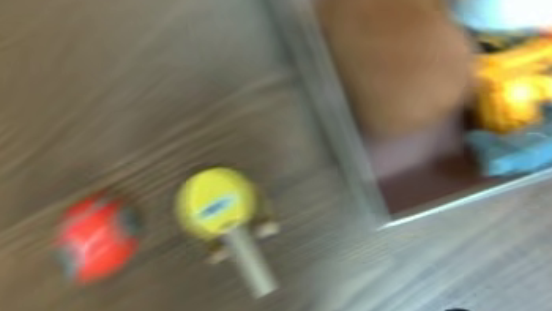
**Give me the depth of the spot at pixel <429, 194>. Report lengths in inches. Number only.**
12.2

**Which has the larger depth value, the spot at pixel <73, 38> or the spot at pixel <341, 60>?**
spot at pixel <73, 38>

**Which one is closer to the lens, the spot at pixel <496, 288> or the spot at pixel <544, 30>, in this image?**
spot at pixel <544, 30>

**Estimate how far from the lens the spot at pixel <218, 21> is. Report lengths in inches. Number only.**
14.5

**The spot at pixel <92, 122>: more than 7 inches from the lens or not?**
yes

